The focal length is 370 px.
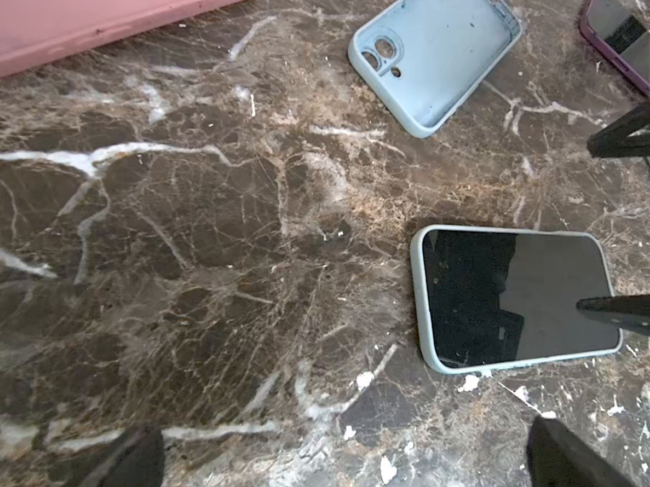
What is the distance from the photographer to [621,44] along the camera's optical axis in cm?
31.6

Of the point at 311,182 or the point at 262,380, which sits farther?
the point at 311,182

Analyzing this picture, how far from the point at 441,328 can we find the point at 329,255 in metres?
0.068

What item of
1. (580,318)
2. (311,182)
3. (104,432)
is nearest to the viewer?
(104,432)

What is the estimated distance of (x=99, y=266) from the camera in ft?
0.525

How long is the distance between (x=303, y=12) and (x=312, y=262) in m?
0.146

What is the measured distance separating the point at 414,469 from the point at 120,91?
0.723 ft

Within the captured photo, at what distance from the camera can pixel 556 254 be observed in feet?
0.755

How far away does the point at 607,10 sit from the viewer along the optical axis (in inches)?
12.76

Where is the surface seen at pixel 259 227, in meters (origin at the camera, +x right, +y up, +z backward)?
(-0.032, 0.007, -0.184)

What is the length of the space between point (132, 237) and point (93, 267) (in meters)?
0.018

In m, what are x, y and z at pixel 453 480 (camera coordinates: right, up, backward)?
(0.065, -0.111, -0.184)

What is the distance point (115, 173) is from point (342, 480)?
0.164 m

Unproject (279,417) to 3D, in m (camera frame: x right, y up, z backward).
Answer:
(-0.020, -0.072, -0.167)

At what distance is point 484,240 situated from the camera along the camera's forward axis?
0.213m

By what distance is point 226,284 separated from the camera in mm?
173

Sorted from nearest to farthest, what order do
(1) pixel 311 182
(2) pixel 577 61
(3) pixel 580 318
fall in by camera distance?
(1) pixel 311 182
(3) pixel 580 318
(2) pixel 577 61

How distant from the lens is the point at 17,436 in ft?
0.459

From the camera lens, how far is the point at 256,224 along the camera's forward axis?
184mm

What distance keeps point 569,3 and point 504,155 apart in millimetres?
194

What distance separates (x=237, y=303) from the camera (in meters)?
0.173

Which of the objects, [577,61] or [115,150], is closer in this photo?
[115,150]

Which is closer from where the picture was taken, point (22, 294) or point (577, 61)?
point (22, 294)
